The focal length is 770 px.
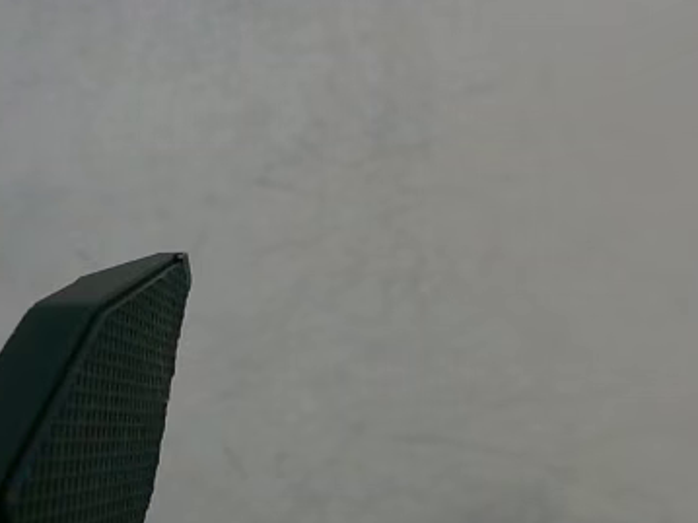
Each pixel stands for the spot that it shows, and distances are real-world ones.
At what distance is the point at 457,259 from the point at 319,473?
0.056 metres

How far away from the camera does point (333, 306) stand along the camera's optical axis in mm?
171

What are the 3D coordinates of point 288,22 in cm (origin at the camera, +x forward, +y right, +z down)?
(21.1, -1.7, -6.7)

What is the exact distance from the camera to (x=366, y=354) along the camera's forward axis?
16.6cm

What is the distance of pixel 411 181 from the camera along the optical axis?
18.4 cm

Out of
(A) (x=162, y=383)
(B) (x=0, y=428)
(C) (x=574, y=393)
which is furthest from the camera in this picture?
(C) (x=574, y=393)

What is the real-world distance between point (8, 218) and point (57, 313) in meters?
0.118

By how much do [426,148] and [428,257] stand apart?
3.0 cm

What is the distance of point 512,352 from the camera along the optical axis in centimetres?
16.4

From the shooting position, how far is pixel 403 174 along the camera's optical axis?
7.30 inches

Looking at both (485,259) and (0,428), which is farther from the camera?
(485,259)

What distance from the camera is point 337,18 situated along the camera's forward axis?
0.211 m

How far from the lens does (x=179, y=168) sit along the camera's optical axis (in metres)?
0.188

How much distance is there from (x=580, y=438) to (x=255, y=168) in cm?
9.6

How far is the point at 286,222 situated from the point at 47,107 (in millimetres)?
72

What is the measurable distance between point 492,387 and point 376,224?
0.046 metres

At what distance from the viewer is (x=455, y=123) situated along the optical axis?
192 millimetres

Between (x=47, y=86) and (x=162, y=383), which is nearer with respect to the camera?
(x=162, y=383)

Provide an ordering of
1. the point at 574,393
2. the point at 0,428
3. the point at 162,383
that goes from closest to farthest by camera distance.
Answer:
the point at 0,428 → the point at 162,383 → the point at 574,393

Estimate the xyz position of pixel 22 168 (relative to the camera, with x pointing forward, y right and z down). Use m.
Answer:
(0.188, -0.080, -0.023)

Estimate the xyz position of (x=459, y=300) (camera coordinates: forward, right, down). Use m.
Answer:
(0.170, 0.025, 0.008)

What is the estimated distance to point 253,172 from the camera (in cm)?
18.8

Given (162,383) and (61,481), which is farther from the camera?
(162,383)
